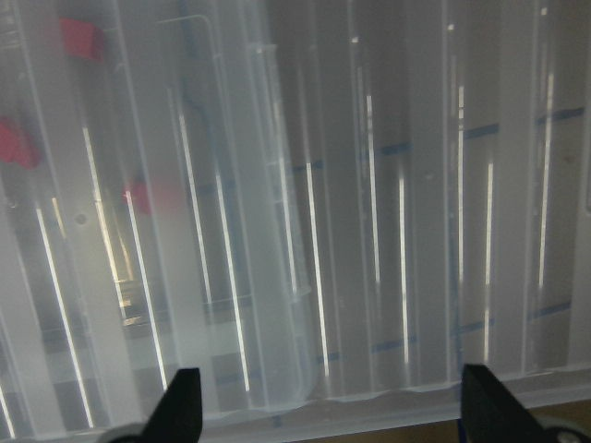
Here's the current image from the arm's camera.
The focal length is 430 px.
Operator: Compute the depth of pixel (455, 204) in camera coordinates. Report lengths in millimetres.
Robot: About 500 mm.
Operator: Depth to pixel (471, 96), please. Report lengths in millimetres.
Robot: About 473 mm.
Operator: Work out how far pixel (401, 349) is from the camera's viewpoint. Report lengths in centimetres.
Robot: About 53.9 cm.
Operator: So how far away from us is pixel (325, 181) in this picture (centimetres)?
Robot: About 48.3 cm.
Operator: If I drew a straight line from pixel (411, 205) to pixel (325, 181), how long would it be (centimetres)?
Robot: About 10.5 cm.
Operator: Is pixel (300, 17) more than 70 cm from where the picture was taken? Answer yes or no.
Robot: No.
